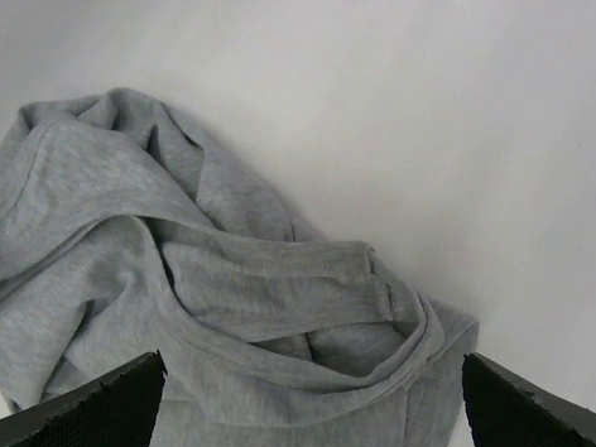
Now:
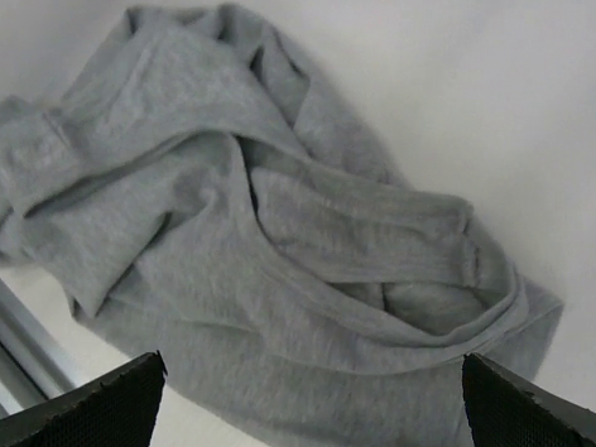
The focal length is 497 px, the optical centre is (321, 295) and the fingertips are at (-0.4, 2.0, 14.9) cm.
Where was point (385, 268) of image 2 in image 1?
[305, 318]
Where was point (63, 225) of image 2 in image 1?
out of view
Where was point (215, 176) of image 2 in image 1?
[129, 257]
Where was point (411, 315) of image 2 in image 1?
[337, 358]
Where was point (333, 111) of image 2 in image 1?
[231, 178]
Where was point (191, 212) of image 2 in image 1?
[111, 297]
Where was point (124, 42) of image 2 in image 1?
[21, 141]
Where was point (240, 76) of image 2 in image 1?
[136, 159]
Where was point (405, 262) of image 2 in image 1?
[323, 309]
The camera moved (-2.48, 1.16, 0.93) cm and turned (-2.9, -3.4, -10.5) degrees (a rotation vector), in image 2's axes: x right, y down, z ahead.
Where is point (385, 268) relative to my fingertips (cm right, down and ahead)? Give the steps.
Match in image 1: (305, 318)
Lens distortion: small
With the camera's turn undone = (305, 318) rotated by (2.9, 3.4, 10.5) degrees = (333, 292)
Parallax in x = 333 − 385 = -52 px
Pixels from centre = 333 − 321 = 12 px
Depth = (focal length × move right − pixels from centre × move ahead) ÷ parallax = (497 × (-2.48) − 12 × 0.93) ÷ (-52) = (-1232.56 − 11.16) ÷ (-52) = -1243.72 ÷ (-52) = 23.9 cm
Right of the camera = (x − centre x) × depth ÷ focal length = (385 − 321) × 23.9 ÷ 497 = 3.1 cm
Down from the camera = (y − centre y) × depth ÷ focal length = (268 − 295) × 23.9 ÷ 497 = -1.3 cm
Offset = (right, down, depth) − fingertips = (3.1, -1.3, 23.9) − (-0.4, 2.0, 14.9) = (3.5, -3.3, 9.0) cm
Would the fingertips close on that exact spot? no
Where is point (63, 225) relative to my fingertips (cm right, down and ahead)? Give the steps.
Match in image 1: out of view, so can't triangulate
Estimated depth ≈ 25.7 cm
Right of the camera ≈ -13.5 cm
Down from the camera ≈ -3.7 cm
Offset = (right, down, depth) − fingertips = (-13.5, -3.7, 25.7) − (-0.4, 2.0, 14.9) = (-13.1, -5.7, 10.8) cm
Would the fingertips close on that exact spot? no
